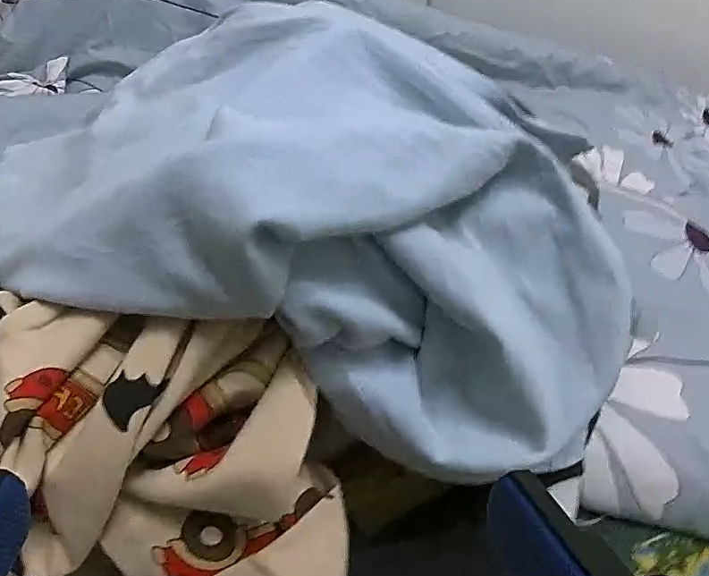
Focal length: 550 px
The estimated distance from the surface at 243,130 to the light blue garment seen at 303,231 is five centimetres.
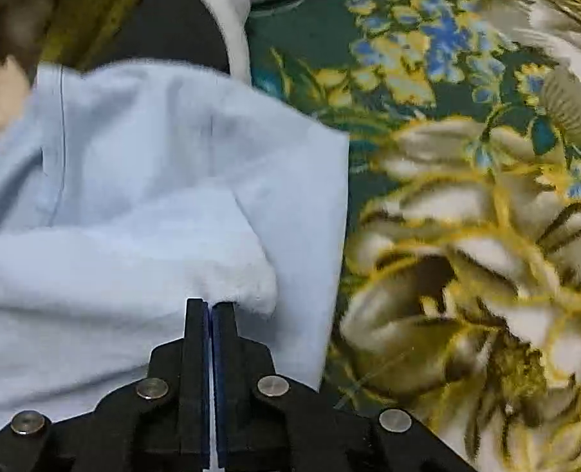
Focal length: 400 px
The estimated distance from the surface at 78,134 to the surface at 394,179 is fifteen centimetres.
